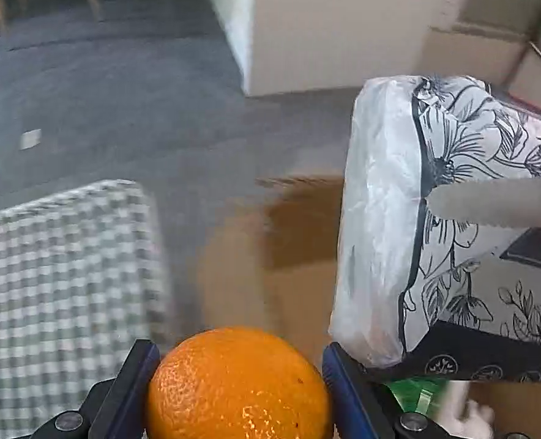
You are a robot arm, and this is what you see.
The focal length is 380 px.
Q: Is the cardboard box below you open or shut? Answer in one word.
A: Open
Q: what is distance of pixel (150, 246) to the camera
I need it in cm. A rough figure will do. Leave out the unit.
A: 35
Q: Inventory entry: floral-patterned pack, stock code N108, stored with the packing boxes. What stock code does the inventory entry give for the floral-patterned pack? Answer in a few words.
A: Stock code N108
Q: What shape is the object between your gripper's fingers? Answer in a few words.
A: Round, like a ball
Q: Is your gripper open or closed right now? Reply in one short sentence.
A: My gripper is partly open, with its fingers on either side of an object.
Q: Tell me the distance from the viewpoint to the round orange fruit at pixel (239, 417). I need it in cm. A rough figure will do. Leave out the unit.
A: 8
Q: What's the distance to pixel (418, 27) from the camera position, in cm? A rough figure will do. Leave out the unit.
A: 109
